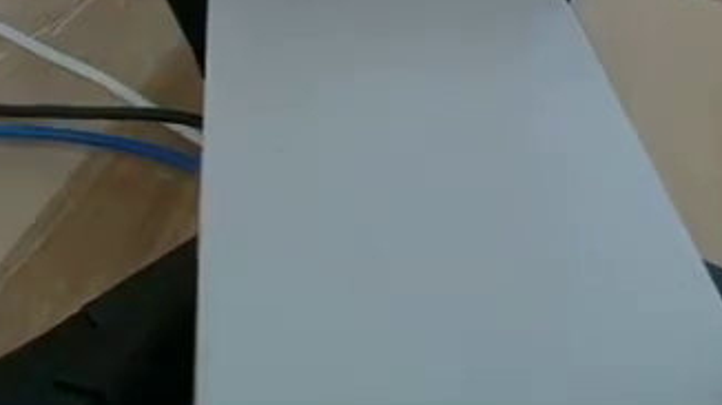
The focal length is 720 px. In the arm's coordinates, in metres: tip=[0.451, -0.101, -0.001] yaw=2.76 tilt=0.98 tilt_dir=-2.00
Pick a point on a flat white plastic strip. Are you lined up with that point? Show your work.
Flat white plastic strip: at (421, 171)
Spot straight below the gripper: (426, 253)
Offset right in the picture ~ -0.005 m
Offset up in the picture ~ -0.006 m, ignoring height (the point only appears above the landing spot because of the viewpoint)
Picture right, in the arm's axes = (cos(yaw), sin(yaw)) = (cos(2.76), sin(2.76)) = (-0.928, 0.372)
Picture up, in the arm's axes = (-sin(yaw), cos(yaw)) = (-0.372, -0.928)
Move = offset right * picture right + offset up * picture up = -0.005 * (-0.928, 0.372) + (-0.006) * (-0.372, -0.928) = (0.007, 0.004) m
Target = tip + move = (0.451, -0.101) + (0.007, 0.004) = (0.458, -0.097) m
Distance to move = sqrt(0.007**2 + 0.004**2) = 0.008 m
Lined up (within 0.02 m)? 0.008 < 0.02, so yes
